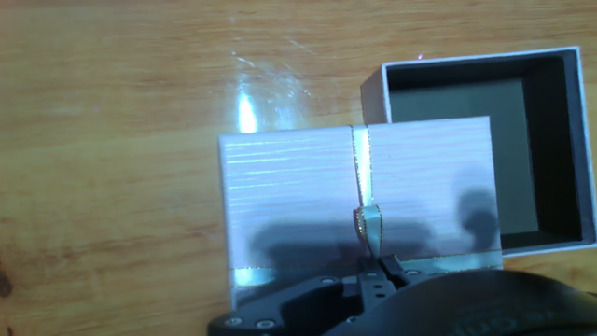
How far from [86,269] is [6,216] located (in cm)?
7.6

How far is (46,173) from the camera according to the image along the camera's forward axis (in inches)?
13.49

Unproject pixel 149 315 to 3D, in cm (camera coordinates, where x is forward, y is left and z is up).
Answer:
(34.9, 12.7, -11.9)

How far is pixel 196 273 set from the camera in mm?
352

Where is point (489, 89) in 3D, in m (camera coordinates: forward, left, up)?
(0.371, -0.162, 0.071)

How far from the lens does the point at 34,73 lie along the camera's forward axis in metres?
0.342

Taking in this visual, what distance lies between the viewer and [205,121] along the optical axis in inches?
13.91

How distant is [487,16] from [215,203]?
0.289 m

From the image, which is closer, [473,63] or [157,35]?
[473,63]

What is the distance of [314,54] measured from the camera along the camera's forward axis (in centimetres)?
36.1

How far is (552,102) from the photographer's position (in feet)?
1.105

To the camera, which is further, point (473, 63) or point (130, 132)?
point (130, 132)

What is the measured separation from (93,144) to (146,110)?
1.99 inches

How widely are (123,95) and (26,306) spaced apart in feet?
0.616

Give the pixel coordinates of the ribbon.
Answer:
[367, 219]

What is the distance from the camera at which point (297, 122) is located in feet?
1.180

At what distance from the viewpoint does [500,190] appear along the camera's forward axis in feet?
1.215

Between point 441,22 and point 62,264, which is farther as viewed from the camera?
point 441,22
